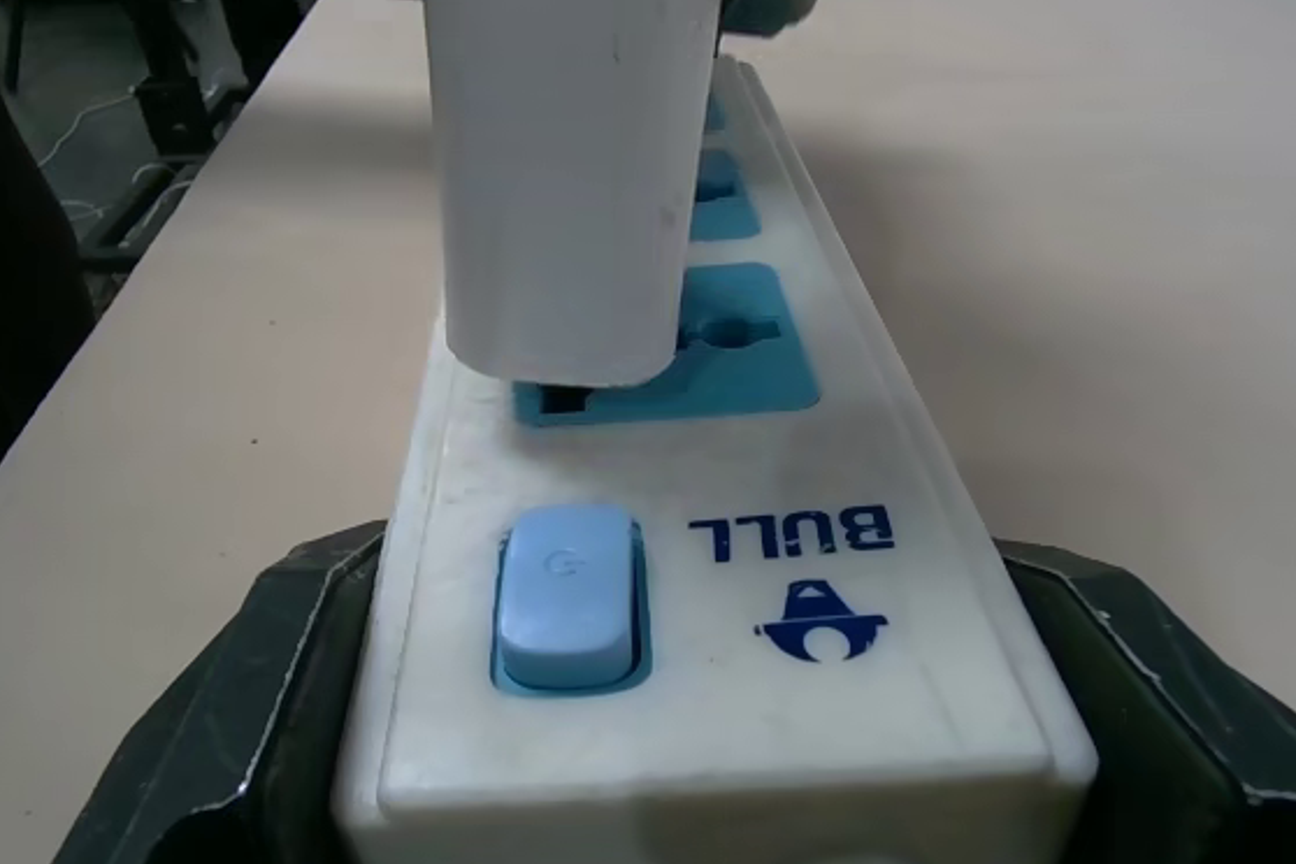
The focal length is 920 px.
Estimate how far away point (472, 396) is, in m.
0.094
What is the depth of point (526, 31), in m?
0.066
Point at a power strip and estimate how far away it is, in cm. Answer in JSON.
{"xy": [848, 732], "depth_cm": 6.3}
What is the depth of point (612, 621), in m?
0.067
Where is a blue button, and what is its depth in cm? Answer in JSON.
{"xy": [563, 618], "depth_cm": 6.7}
